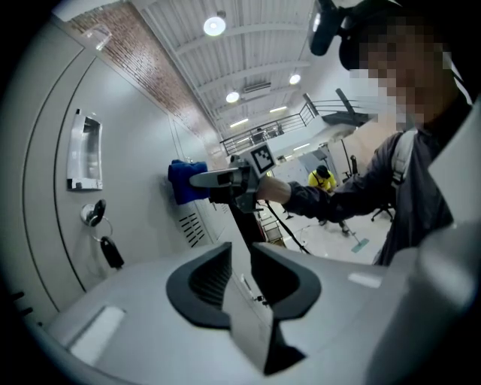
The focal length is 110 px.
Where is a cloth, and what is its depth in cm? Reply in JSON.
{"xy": [185, 180], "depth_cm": 18.9}
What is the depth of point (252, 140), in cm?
479.6
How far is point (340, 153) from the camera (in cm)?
327.5
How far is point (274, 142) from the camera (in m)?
4.355
